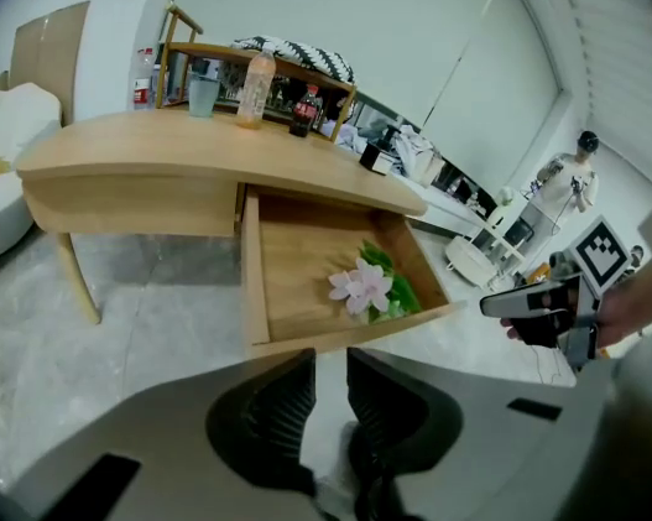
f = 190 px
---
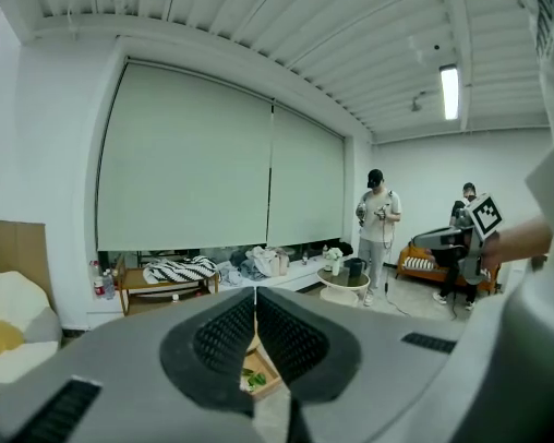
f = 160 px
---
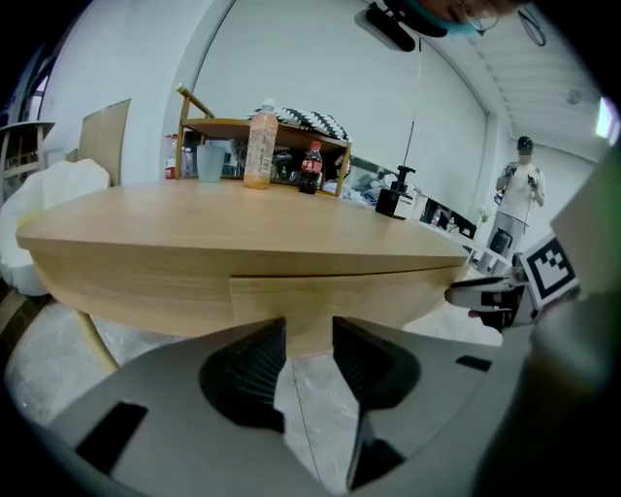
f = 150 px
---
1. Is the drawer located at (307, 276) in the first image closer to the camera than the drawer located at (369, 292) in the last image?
No
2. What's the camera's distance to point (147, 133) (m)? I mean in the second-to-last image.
1.044 metres
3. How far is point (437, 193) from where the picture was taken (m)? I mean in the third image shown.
1.285 metres
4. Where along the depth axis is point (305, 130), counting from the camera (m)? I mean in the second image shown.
2.210 metres
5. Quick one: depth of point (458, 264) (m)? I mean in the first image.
1.235 metres
